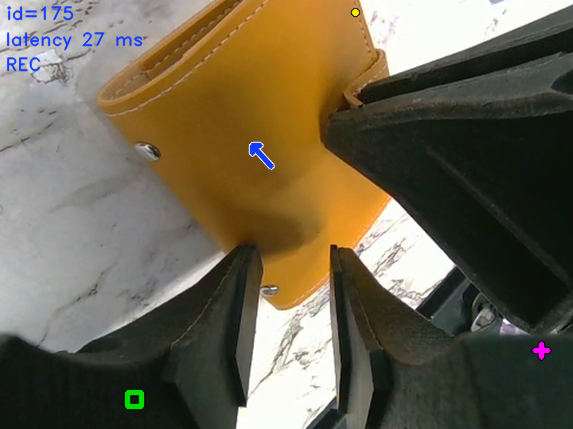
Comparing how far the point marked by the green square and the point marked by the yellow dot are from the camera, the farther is the point marked by the yellow dot.
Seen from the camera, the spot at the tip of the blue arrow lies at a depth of 12.6 cm.
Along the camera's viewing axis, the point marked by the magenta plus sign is 3.2 cm out.
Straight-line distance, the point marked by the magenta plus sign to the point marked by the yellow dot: 12.5 cm.
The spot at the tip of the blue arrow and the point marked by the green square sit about 8.1 cm from each other.
